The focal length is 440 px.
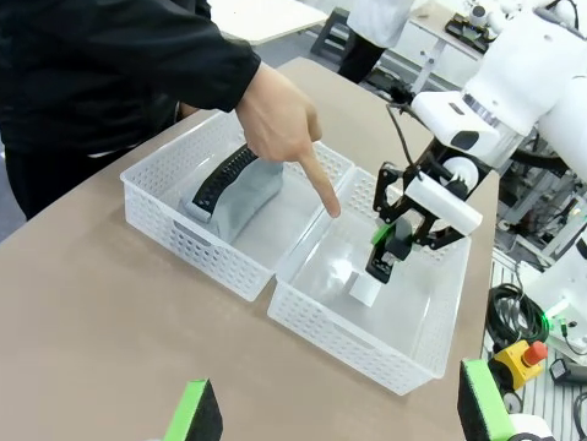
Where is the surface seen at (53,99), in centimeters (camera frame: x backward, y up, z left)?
(-55.3, 17.7, 33.8)

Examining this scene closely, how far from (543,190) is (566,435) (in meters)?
1.939

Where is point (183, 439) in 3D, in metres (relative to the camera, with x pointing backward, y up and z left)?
(-0.105, -0.057, 0.029)

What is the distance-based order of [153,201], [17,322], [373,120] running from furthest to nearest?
[373,120]
[153,201]
[17,322]

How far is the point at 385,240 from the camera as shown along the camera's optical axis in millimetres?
544

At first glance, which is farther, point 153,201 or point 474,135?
point 153,201

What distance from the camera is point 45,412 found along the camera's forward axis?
0.341 metres

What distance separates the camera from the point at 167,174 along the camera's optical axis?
1.891 ft

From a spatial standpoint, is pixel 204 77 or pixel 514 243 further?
pixel 514 243

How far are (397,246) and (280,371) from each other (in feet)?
0.663

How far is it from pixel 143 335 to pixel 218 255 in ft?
0.392

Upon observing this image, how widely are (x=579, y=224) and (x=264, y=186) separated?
8.158 ft

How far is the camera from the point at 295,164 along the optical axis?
2.370ft

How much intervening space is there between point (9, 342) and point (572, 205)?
113.46 inches

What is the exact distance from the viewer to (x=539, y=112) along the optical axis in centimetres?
40.5

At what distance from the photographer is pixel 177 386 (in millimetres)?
412

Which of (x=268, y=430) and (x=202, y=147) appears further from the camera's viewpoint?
(x=202, y=147)

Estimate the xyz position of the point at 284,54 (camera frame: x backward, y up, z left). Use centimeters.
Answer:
(-331.2, 129.8, 6.6)

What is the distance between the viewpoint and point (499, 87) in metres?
0.401

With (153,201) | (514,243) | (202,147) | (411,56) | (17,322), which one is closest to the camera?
(17,322)

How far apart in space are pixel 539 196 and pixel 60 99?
2507mm

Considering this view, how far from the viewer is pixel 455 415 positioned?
0.498 meters

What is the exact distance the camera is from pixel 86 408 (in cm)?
36.0
